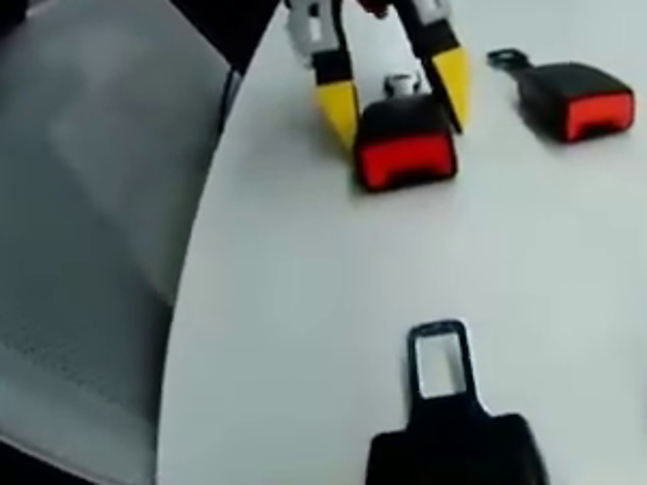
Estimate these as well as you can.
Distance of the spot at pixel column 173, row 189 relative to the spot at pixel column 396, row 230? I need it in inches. 7.8 inches
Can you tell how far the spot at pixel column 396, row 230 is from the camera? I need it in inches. 8.3 inches
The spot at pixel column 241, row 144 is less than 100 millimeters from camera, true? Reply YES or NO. NO
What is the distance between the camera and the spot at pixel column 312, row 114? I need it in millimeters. 339 millimeters
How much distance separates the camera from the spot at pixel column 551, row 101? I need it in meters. 0.219 meters
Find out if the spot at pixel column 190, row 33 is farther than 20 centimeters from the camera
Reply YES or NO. YES
